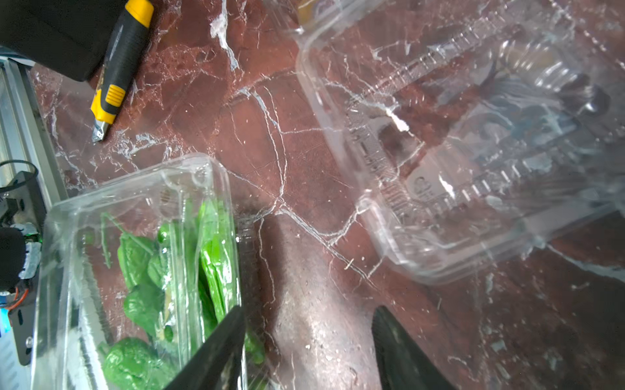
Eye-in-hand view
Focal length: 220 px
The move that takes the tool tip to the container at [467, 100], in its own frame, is 10.6 centimeters right, 7.3 centimeters up and 9.4 centimeters forward.
